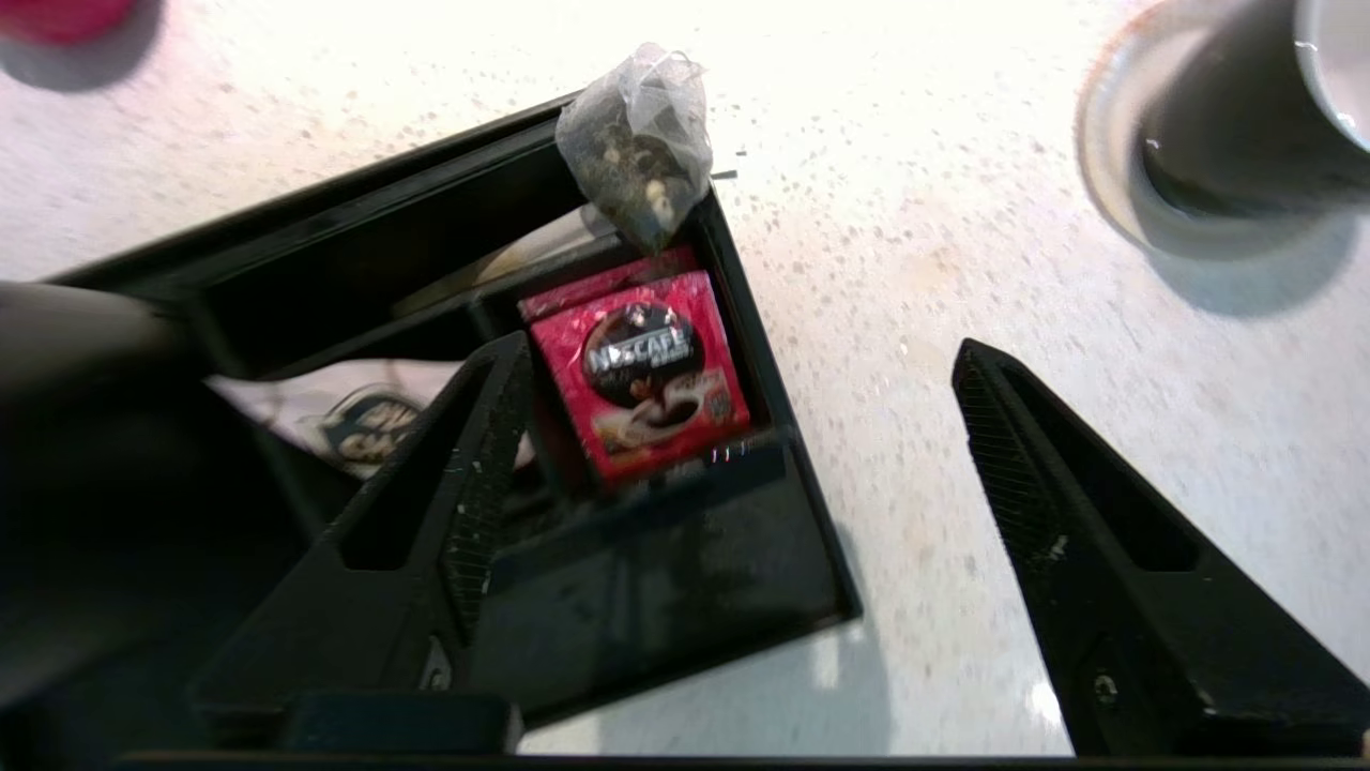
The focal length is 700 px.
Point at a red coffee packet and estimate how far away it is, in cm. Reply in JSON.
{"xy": [635, 346], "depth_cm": 24.2}
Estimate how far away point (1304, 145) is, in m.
0.221
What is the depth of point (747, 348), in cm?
23.6
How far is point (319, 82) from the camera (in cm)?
29.7
